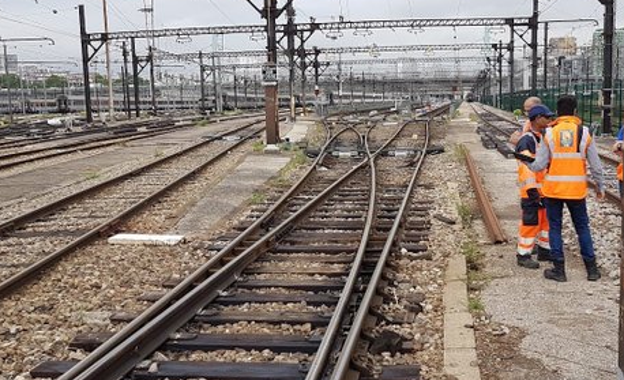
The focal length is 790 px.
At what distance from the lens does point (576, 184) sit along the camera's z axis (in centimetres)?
762

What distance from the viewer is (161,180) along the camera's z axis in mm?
17140

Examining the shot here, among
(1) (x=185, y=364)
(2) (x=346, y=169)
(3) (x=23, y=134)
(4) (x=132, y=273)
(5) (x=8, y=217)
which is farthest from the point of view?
(3) (x=23, y=134)

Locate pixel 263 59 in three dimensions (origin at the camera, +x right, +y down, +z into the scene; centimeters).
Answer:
(-470, -1274, 7696)

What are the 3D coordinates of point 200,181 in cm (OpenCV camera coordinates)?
(-238, -18, 1698)

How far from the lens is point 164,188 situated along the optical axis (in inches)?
580

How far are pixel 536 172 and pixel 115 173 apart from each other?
13.1 metres

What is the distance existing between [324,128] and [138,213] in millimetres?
21570

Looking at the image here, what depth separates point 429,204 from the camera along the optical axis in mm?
13170

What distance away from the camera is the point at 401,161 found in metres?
20.7

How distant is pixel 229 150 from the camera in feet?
82.0

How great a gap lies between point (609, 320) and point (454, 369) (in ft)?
5.77

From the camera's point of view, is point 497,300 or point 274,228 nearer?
point 497,300

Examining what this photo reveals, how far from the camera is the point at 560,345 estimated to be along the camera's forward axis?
19.0ft

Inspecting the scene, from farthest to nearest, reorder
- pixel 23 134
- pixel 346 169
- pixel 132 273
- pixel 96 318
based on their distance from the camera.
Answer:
pixel 23 134 > pixel 346 169 > pixel 132 273 > pixel 96 318

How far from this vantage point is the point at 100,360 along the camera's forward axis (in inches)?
209

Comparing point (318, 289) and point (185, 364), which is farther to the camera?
point (318, 289)

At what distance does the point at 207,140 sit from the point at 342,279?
69.2ft

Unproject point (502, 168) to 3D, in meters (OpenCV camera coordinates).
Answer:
(4.55, -0.52, 18.74)

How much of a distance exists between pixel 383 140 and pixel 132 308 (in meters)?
20.7

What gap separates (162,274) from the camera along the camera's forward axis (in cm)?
863

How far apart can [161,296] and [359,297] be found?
1866 mm
